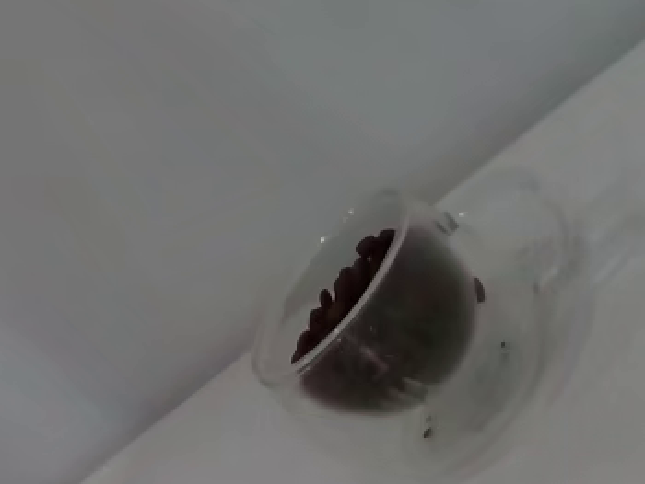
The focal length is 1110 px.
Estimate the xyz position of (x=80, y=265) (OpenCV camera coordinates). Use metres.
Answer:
(-0.149, 0.015, 0.680)

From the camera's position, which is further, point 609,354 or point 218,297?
point 218,297

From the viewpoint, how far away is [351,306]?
418 mm

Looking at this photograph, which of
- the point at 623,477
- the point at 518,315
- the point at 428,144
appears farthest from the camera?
the point at 428,144

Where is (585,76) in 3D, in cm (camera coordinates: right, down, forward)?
(12.4, -7.9, 53.7)

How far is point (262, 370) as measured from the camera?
400 millimetres

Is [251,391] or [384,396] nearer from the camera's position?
[384,396]

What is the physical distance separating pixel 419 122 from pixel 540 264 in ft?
0.49

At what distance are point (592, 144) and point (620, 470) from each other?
0.18 metres

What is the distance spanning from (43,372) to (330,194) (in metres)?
0.27

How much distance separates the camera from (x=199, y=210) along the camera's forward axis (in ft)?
2.08

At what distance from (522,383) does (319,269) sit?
0.300ft

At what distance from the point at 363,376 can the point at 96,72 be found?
0.29 m

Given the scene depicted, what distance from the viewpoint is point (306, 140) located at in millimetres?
591

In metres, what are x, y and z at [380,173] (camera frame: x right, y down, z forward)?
(0.031, -0.036, 0.595)

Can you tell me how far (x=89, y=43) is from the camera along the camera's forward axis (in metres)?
0.58

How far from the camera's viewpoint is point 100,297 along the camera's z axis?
694mm

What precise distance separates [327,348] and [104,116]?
0.953 feet

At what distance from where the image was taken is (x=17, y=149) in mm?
633

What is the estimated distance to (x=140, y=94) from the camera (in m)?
0.59

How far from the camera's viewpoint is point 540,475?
0.36 metres

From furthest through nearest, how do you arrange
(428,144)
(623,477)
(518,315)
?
(428,144), (518,315), (623,477)

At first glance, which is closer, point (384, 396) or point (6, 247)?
point (384, 396)
